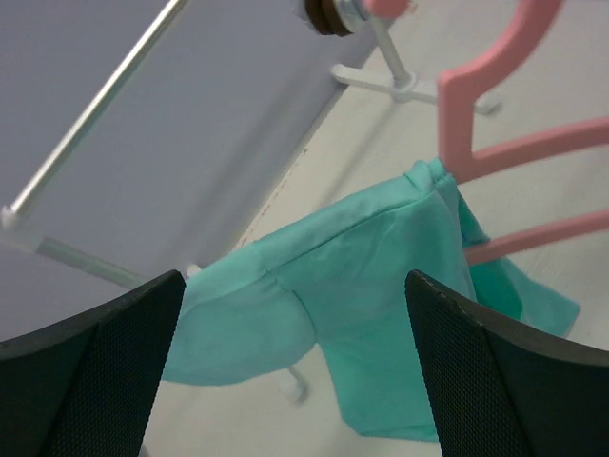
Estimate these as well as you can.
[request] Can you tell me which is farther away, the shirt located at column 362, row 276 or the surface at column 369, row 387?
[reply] surface at column 369, row 387
